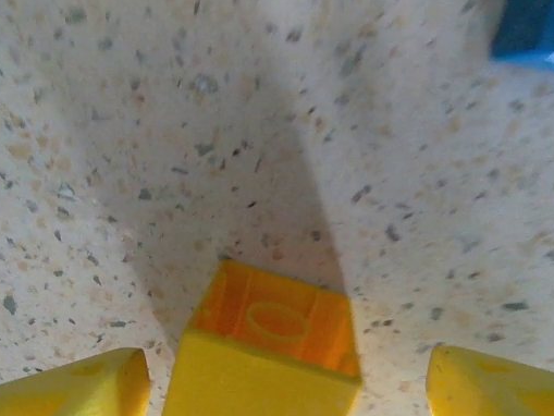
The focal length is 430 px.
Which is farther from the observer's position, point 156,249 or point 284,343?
point 156,249

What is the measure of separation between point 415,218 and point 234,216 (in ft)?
0.132

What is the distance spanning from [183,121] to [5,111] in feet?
0.133

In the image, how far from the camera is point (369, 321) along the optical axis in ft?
0.333

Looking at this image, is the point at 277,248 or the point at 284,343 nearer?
the point at 284,343

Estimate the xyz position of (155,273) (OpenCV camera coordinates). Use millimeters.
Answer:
(-29, 16, 103)

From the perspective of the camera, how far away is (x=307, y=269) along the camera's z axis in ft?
0.325

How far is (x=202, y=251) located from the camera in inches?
3.95

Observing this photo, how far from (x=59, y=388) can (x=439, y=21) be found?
0.096 m

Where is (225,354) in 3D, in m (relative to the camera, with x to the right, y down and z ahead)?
(-0.008, 0.024, 0.069)

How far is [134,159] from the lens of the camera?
0.313 feet

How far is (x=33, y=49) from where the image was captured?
91 mm

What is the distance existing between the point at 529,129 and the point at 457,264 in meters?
0.032

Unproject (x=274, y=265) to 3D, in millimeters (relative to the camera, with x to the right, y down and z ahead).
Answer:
(0, 13, 100)

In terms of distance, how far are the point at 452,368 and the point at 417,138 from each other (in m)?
0.046

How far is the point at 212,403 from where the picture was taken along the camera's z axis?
2.85 inches

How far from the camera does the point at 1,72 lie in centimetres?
9.3

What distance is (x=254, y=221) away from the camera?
0.097m

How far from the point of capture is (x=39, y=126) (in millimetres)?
95

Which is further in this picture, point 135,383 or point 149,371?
point 149,371
